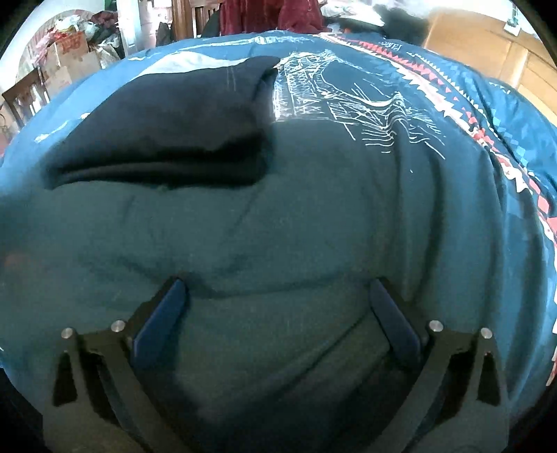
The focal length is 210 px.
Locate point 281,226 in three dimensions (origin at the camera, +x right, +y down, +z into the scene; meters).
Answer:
(0.003, 0.002, 0.112)

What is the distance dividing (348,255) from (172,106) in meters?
0.187

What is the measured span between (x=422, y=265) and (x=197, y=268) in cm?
11.5

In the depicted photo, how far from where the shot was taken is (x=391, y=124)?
5.89 inches

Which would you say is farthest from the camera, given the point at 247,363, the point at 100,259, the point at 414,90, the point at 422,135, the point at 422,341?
the point at 414,90

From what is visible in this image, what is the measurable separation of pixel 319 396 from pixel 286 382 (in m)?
0.015

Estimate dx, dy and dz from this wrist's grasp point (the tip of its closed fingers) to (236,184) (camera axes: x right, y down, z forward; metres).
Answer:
(-0.025, -0.060, 0.000)

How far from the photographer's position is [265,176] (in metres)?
0.132

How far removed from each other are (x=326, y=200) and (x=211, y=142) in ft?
0.259

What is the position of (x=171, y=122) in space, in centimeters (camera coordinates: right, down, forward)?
(-8.2, -7.9, 14.1)

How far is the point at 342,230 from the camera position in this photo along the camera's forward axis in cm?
11.0

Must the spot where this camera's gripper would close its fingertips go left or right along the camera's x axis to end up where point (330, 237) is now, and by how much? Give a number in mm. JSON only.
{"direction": "right", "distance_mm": 28}

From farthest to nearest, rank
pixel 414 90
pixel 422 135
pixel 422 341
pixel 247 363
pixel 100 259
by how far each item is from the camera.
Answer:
1. pixel 414 90
2. pixel 422 135
3. pixel 100 259
4. pixel 247 363
5. pixel 422 341

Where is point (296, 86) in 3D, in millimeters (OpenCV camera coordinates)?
(26, -169, 228)

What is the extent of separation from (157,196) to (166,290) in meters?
0.069

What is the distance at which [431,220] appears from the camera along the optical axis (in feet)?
0.331

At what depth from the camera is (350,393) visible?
0.209ft

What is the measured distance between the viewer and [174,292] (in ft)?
0.278

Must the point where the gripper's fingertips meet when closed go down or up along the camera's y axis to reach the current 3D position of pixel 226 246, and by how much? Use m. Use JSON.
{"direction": "up", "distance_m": 0.024}

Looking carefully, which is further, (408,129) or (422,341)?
(408,129)

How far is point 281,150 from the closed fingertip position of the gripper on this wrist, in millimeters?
90

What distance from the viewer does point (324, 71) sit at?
24.7cm

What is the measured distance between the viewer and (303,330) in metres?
0.083

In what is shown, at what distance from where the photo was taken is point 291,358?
7.5cm

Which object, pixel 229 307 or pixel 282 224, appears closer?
pixel 229 307

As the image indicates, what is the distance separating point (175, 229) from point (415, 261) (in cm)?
13.1

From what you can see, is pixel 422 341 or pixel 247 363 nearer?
pixel 422 341
